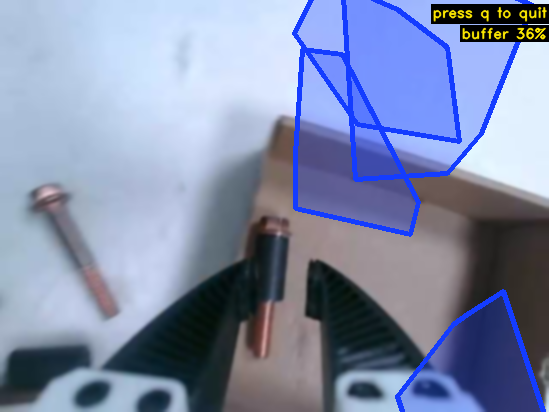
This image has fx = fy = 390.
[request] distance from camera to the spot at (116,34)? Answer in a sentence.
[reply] The range from the camera to the spot at (116,34) is 20.3 cm.
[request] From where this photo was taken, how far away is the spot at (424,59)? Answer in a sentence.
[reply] The spot at (424,59) is at a depth of 23.0 cm.
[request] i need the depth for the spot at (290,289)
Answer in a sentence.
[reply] The depth of the spot at (290,289) is 20.2 cm.
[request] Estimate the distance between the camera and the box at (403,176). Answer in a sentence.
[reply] In this image, the depth of the box at (403,176) is roughly 18.5 cm.
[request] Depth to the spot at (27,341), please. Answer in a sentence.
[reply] The depth of the spot at (27,341) is 18.4 cm.
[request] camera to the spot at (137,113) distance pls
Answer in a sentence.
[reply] From the viewpoint of this photo, the spot at (137,113) is 20.1 cm away.
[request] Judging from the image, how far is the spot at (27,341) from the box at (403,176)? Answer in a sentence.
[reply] The actual distance between the spot at (27,341) and the box at (403,176) is close to 19.5 cm.
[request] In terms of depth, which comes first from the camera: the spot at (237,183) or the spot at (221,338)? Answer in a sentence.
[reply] Checking the spot at (237,183) against the spot at (221,338), the one with less depth is the spot at (221,338).
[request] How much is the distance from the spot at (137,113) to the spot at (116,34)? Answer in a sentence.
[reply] As the crow flies, the spot at (137,113) to the spot at (116,34) is 4.4 cm.
